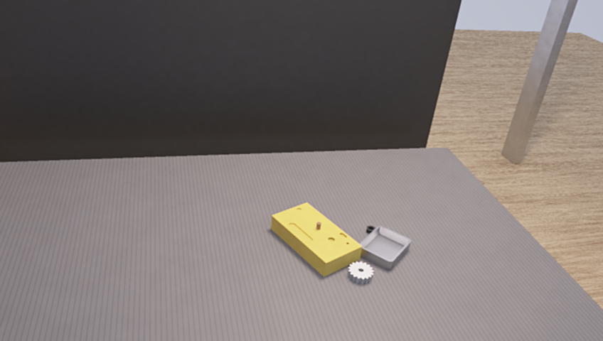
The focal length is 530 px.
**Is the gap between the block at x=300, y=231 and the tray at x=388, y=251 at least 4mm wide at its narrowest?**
Yes

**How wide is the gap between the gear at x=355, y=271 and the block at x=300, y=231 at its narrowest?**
12mm

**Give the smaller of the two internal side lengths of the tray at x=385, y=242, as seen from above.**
72mm

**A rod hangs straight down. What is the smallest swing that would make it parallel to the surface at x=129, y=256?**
90°

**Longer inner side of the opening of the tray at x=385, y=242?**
91mm

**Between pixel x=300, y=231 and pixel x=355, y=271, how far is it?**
147mm

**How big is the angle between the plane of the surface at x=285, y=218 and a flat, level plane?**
0°

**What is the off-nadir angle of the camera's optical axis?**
59°

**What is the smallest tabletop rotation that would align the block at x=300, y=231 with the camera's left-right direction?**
52°

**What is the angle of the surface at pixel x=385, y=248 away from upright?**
90°

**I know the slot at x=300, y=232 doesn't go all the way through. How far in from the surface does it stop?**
3mm

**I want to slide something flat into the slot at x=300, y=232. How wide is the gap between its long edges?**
16mm

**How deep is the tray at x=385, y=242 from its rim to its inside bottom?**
20mm

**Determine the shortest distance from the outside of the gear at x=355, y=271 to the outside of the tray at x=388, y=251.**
27mm

